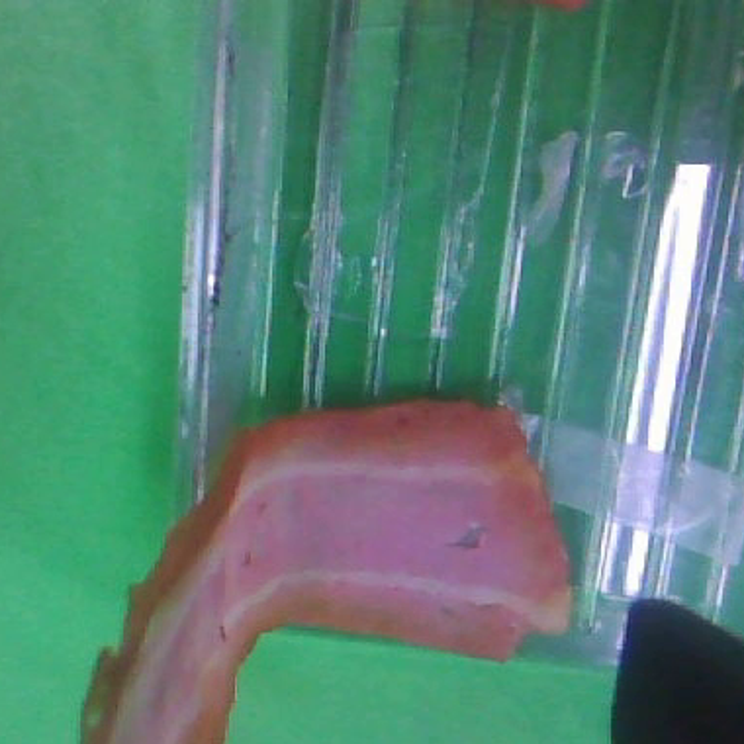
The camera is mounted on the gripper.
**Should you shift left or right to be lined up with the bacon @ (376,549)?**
right

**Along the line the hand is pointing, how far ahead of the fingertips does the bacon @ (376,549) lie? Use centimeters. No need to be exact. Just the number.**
6

